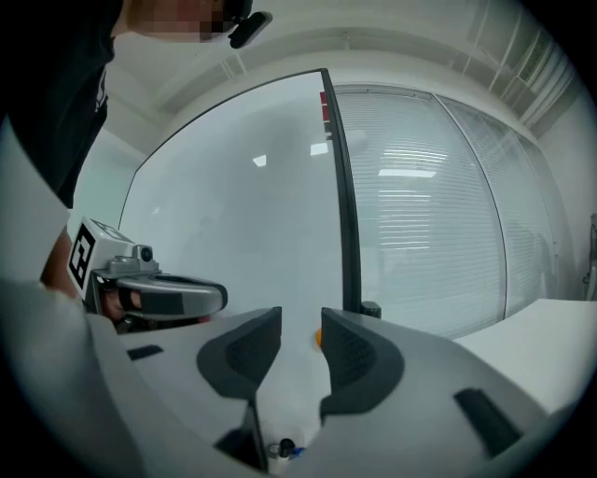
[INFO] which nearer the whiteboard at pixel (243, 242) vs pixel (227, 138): The whiteboard at pixel (243, 242)
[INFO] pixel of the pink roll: Not in this picture
